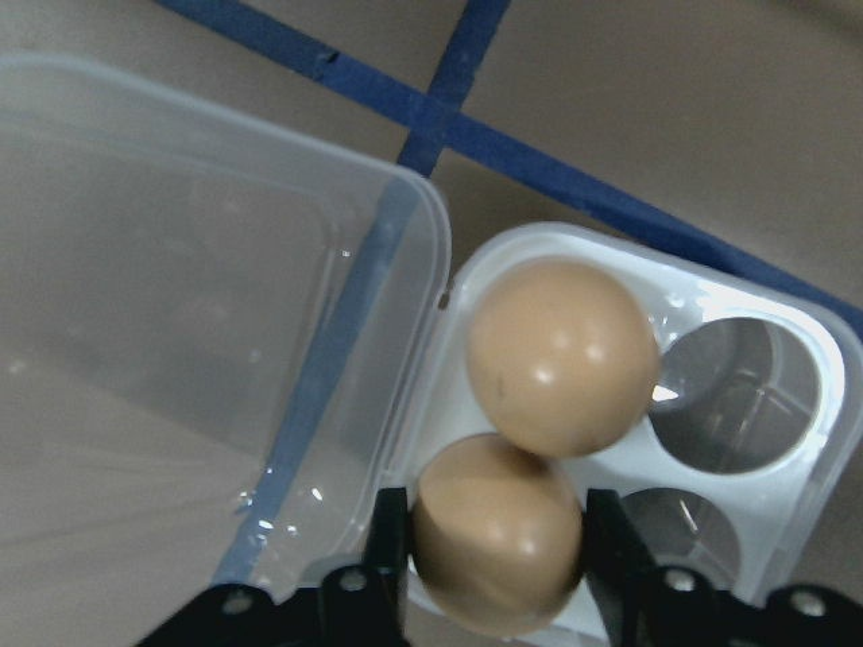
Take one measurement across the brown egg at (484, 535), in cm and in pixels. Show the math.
Real size ≈ 3.6 cm
Edges: (414, 535), (581, 535)
Size in the image = 581 − 414 = 167 px
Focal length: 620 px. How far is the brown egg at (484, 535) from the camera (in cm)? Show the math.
Distance = focal length × real size ÷ size in the image = 620 × 3.6 ÷ 167 = 13.4 cm
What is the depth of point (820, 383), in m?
0.148
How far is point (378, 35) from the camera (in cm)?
16.5
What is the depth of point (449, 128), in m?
0.169
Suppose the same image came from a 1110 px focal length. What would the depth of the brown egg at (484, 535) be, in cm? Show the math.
Distance = focal length × real size ÷ size in the image = 1110 × 3.6 ÷ 167 = 23.9 cm
